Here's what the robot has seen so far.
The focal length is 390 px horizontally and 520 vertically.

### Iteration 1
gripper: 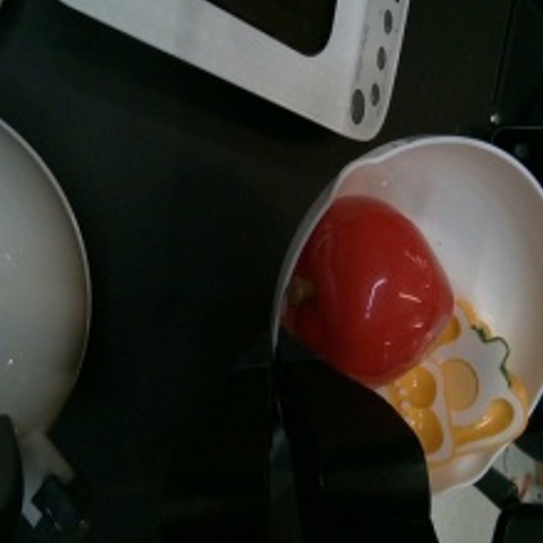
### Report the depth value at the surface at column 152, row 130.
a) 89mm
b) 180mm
b)

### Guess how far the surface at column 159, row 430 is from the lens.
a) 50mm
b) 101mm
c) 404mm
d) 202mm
d)

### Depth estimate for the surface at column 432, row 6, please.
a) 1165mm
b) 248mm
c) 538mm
b)

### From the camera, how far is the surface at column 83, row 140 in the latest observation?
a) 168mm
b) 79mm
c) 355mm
a)

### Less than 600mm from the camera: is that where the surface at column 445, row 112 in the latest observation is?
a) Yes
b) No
a)


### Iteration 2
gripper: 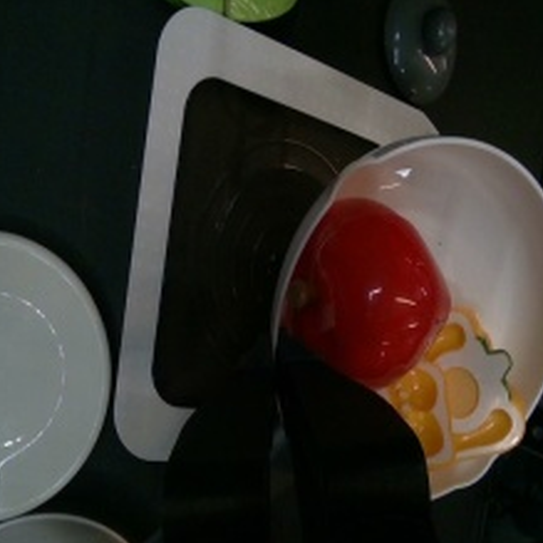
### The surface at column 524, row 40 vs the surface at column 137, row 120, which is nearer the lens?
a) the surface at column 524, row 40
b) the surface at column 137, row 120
b)

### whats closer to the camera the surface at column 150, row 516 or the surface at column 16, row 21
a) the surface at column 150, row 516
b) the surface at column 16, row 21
b)

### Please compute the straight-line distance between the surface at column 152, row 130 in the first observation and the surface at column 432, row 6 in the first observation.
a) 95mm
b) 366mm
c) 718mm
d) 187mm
d)

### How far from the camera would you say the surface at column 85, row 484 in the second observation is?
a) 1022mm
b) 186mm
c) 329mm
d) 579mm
b)

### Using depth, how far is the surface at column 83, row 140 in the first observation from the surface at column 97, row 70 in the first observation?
23mm

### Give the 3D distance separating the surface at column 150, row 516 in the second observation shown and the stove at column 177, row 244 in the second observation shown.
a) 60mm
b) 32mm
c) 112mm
c)

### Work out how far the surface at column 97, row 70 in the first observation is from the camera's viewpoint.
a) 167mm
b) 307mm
a)

